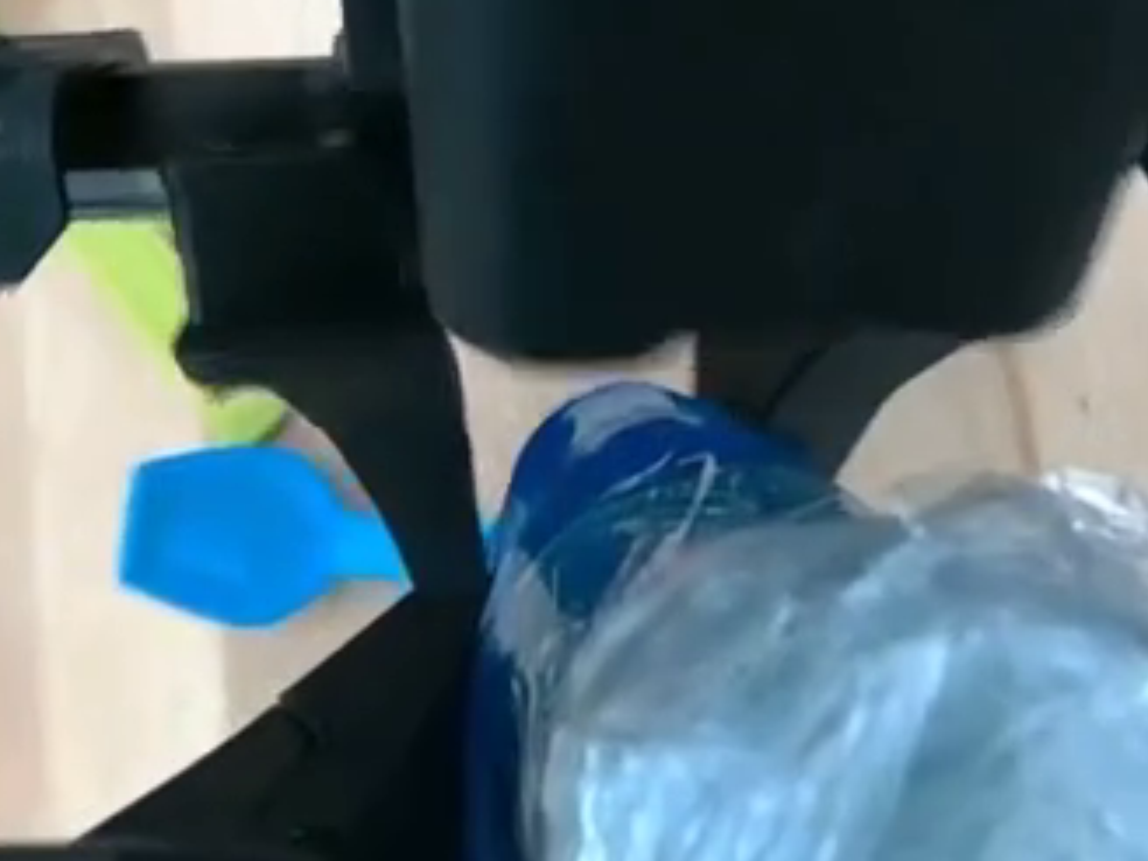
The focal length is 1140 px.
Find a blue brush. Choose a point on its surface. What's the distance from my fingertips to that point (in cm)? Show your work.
Where the fingertips would meet: pixel (681, 594), depth ≈ 11.0 cm
Blue brush: pixel (236, 533), depth ≈ 24.7 cm
Forward = object depth - fingertip depth = 24.7 - 11.0 = 13.7 cm
Right of the fingertips ≈ -8.4 cm
Down from the fingertips ≈ 1.1 cm
Total distance = sqrt(forward^2 + right^2 + down^2) = sqrt(13.7^2 + (-8.4)^2 + 1.1^2) = 16.1 cm
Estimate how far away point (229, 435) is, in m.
0.254
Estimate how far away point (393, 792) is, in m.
0.067
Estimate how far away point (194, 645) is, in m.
0.272
